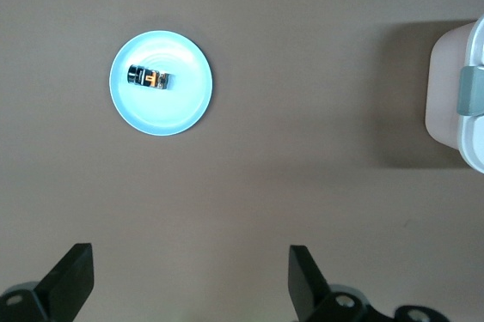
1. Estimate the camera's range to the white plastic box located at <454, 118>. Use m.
0.472 m.
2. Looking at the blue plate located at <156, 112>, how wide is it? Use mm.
184 mm.
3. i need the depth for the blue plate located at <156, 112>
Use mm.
615 mm.
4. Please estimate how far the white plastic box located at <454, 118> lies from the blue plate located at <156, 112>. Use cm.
47.2 cm.
